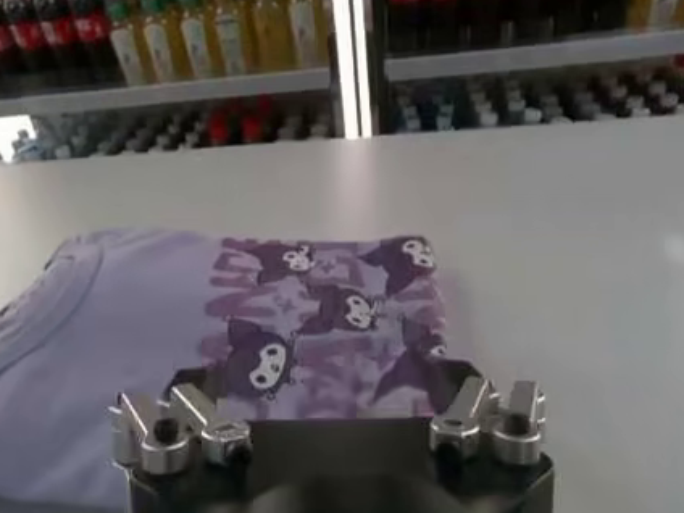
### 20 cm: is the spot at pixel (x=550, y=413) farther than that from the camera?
yes

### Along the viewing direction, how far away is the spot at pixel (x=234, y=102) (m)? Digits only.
1.23

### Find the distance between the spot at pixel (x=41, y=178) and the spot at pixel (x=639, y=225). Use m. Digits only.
0.55

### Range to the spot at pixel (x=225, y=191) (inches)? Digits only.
19

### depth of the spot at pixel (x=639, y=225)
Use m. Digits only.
0.38

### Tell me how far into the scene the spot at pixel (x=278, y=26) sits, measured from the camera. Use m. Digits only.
1.00

